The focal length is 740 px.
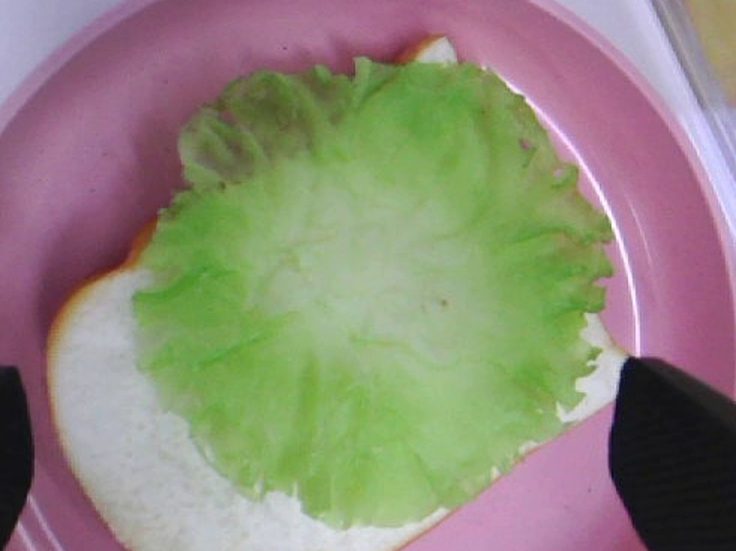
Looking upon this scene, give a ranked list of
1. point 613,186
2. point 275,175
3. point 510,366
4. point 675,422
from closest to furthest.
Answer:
point 675,422
point 275,175
point 510,366
point 613,186

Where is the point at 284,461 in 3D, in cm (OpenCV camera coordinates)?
(-2.0, 4.4, 17.9)

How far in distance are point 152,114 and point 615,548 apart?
0.590 feet

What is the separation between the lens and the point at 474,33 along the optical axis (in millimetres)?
194

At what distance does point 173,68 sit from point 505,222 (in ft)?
0.303

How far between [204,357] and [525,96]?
0.113m

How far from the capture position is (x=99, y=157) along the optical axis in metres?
0.177

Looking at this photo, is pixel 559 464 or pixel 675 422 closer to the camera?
pixel 675 422

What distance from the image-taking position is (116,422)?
16.8cm

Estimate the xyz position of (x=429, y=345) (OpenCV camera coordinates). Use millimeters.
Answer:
(15, 17, 188)

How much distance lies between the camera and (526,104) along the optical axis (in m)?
0.192

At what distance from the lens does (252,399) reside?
0.175 m

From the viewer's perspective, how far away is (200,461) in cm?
17.5

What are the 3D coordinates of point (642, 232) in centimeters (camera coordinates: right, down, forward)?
(7.9, -1.3, 22.1)

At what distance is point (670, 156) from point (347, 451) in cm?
11.6

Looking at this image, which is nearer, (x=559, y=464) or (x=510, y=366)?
(x=510, y=366)

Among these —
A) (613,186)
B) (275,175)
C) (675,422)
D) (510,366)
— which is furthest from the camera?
(613,186)

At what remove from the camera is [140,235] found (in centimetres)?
16.8

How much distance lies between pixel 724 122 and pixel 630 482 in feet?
0.518

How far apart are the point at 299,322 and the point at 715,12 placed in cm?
14.9

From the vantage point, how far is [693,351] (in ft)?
0.735

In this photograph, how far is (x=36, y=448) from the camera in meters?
0.180

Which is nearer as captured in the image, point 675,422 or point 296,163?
point 675,422
